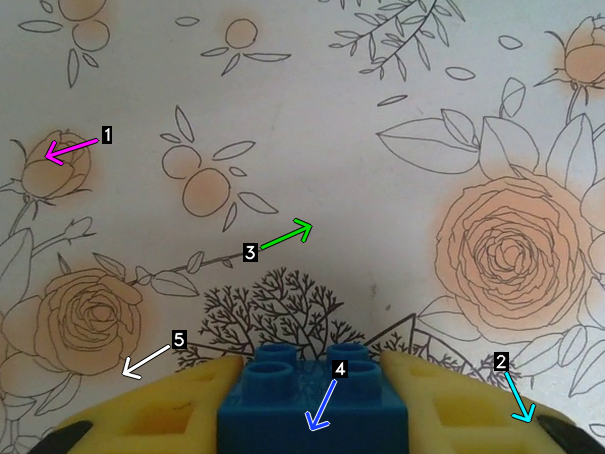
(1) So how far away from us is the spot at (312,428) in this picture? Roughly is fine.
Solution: 0.07 meters.
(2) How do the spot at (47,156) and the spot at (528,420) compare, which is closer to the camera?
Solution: The spot at (528,420).
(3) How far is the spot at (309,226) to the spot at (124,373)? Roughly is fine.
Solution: 0.06 meters.
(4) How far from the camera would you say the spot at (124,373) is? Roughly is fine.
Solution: 0.10 meters.
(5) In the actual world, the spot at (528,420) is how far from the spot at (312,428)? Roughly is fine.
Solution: 0.03 meters.
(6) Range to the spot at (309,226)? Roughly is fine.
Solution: 0.10 meters.
